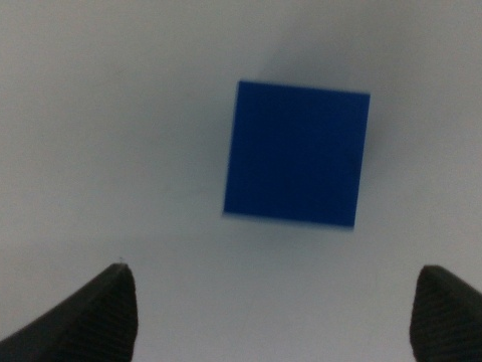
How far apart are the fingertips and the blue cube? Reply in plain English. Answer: Distance is 2.5 inches.
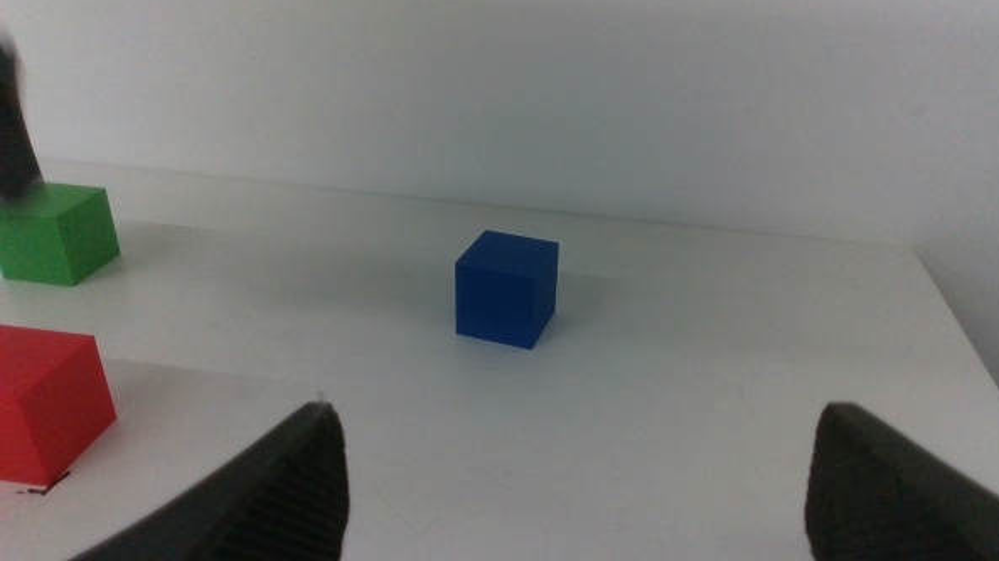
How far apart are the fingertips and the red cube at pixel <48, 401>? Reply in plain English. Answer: Distance is 12.4 inches.
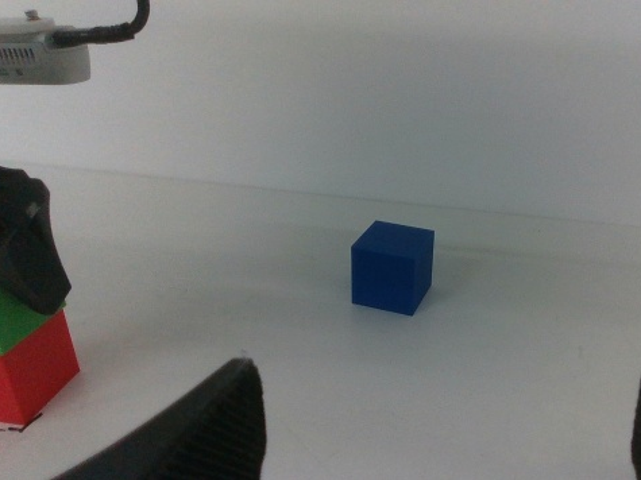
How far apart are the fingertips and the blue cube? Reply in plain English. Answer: Distance is 13.0 inches.
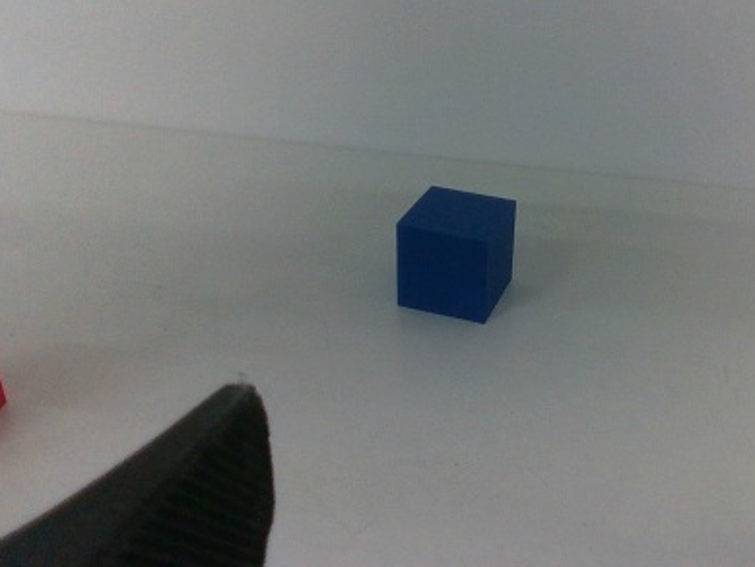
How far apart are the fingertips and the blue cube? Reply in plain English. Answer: Distance is 13.0 inches.
